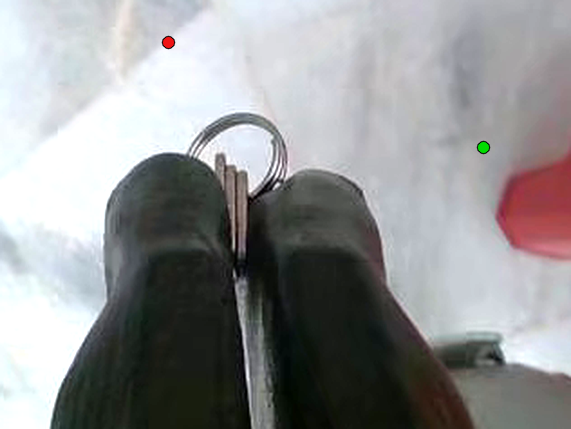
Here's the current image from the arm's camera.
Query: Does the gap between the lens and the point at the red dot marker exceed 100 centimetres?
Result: no
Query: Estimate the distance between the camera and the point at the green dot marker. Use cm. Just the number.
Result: 65.6
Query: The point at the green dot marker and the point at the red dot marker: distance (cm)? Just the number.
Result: 29.3
